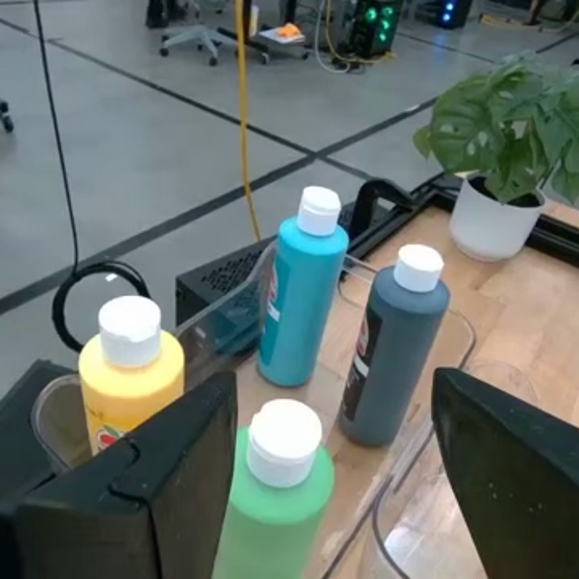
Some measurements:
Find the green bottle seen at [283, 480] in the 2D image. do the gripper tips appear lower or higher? higher
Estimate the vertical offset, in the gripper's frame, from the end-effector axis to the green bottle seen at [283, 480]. down by 8.1 cm
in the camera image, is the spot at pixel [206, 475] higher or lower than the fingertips lower
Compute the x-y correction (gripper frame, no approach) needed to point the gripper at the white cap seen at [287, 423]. left by 0.9 cm, down by 5.9 cm
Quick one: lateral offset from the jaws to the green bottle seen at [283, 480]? left by 1.0 cm
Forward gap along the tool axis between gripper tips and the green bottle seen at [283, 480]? 6.8 cm
